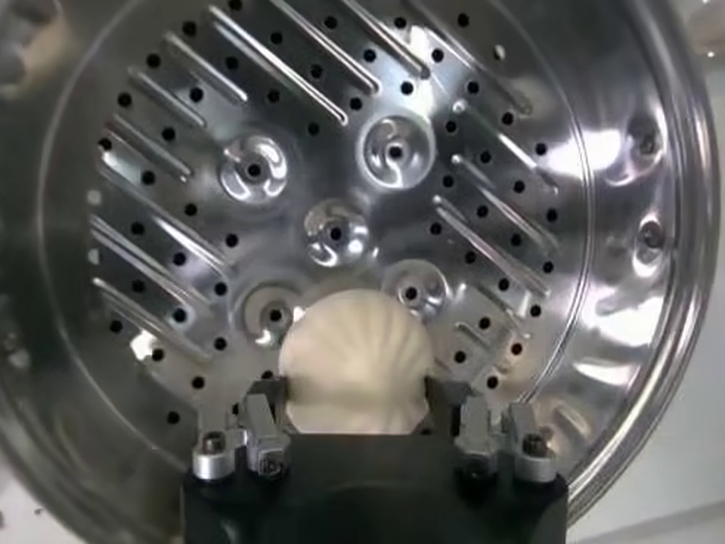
Compare the spot at (586,102) with the spot at (6,80): which one is closer to the camera?
Answer:
spot at (6,80)
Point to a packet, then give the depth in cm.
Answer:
Not in frame
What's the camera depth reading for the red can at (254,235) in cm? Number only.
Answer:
Not in frame
Camera distance of the perforated tray at (343,222) in cm? Number only.
Answer:
25.0
